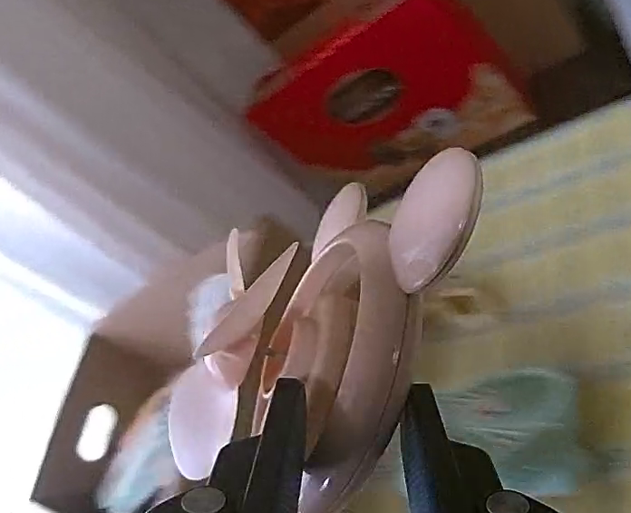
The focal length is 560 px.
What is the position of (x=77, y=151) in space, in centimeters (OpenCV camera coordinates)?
(-26.3, -11.4, 56.7)

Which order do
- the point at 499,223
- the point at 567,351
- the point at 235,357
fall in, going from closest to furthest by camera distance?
the point at 235,357 → the point at 567,351 → the point at 499,223

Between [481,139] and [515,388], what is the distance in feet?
1.748

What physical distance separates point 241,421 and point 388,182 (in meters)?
0.718

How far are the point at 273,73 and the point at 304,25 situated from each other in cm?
8.7

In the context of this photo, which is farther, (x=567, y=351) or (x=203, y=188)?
(x=203, y=188)

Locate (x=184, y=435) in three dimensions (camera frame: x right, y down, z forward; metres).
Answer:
(-0.038, 0.051, 0.152)

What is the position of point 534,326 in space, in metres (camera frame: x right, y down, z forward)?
(0.127, 0.041, 0.305)

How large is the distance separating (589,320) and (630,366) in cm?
3.9

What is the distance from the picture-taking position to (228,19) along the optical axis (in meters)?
0.754

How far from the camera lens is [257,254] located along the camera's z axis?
1.188ft

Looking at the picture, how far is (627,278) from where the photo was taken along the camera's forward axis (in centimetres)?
27.1

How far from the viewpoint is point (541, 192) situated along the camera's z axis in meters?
0.356

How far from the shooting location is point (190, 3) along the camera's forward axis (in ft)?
2.358

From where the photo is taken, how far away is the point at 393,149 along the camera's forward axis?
0.775 meters

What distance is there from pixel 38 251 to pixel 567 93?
2.221 feet

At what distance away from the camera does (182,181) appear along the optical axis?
0.639 metres

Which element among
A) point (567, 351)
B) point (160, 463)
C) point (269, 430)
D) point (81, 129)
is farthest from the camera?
point (81, 129)

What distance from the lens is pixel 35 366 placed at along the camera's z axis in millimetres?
604

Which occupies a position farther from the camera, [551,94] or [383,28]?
[551,94]

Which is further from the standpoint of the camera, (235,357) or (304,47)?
(304,47)

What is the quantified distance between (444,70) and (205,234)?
353 millimetres

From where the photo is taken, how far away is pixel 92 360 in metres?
0.637
